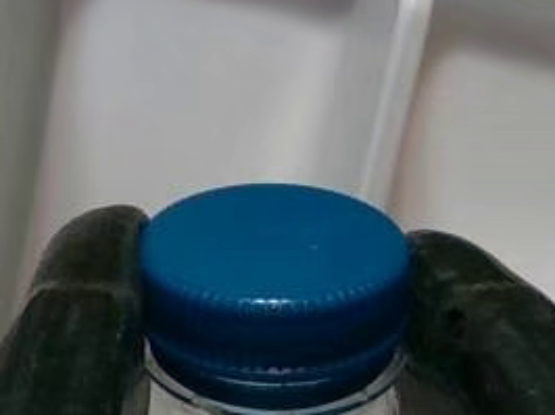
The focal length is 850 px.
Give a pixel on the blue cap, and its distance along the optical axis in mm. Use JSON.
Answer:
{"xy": [274, 263], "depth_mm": 83}

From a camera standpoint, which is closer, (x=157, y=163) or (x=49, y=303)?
(x=49, y=303)

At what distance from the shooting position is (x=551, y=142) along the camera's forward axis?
1.079 feet

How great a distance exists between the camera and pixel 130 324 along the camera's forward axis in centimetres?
7.2

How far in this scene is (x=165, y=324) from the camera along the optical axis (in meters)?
0.08

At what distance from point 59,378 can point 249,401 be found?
2.2 cm

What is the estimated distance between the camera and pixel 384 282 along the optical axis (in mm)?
81

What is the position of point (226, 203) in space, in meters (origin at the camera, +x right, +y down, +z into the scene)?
(-0.006, 0.000, 0.095)

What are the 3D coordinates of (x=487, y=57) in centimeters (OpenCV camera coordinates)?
(7.6, -5.5, 31.8)

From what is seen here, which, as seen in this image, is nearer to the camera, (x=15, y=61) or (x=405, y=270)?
(x=405, y=270)

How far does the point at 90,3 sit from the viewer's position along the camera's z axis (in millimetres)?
297

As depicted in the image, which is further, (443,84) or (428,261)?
(443,84)

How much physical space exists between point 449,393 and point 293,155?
0.24 meters

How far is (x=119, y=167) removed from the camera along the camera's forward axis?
313mm

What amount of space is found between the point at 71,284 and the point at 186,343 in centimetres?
1.2

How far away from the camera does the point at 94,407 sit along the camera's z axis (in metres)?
0.06

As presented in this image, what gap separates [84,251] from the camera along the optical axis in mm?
82
